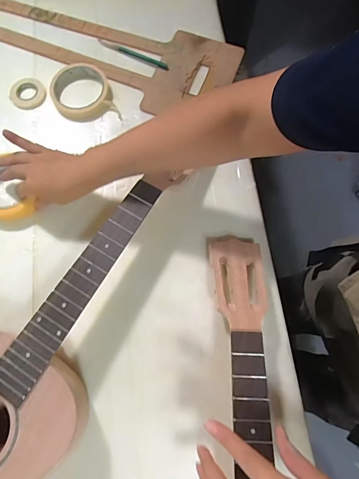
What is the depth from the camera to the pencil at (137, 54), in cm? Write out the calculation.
Opposite edges: (99, 42), (168, 68)
Actual size parallel to the image plane ≈ 12.5 cm
Size in the image = √((168 − 99)² + (68 − 42)²) = 74 px
Focal length ≈ 340 px
Depth = focal length × actual size ÷ size in the image = 340 × 12.5 ÷ 74 = 57.4 cm
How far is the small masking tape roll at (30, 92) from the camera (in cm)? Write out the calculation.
Opposite edges: (9, 94), (46, 94)
Actual size parallel to the image plane ≈ 6.0 cm
Size in the image = 46 − 9 = 37 px
Depth = focal length × actual size ÷ size in the image = 340 × 6.0 ÷ 37 = 55.1 cm
